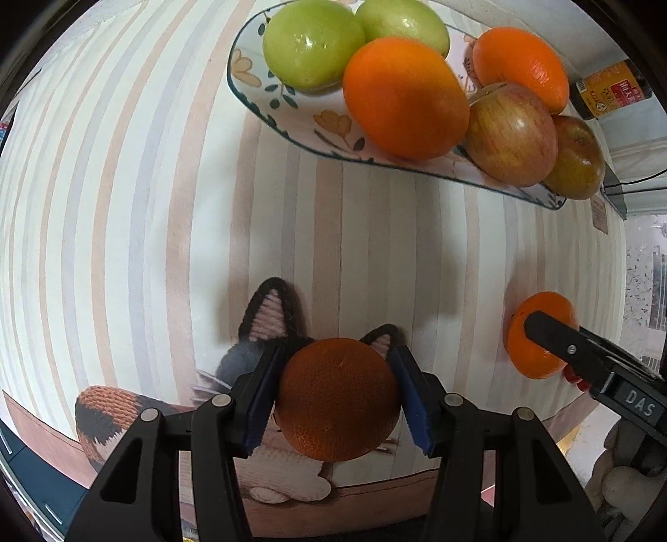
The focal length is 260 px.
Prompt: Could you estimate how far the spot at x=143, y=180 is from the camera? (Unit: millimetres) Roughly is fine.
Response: 111 mm

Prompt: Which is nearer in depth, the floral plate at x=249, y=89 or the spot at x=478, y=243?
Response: the floral plate at x=249, y=89

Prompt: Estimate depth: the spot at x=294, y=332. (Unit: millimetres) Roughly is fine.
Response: 133 mm

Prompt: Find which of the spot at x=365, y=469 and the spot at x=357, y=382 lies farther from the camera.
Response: the spot at x=365, y=469

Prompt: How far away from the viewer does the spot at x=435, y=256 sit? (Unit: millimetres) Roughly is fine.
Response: 144 mm

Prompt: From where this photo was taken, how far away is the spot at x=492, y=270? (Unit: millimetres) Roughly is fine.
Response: 153 mm

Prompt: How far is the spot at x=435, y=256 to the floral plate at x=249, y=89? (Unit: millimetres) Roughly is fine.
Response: 140 mm

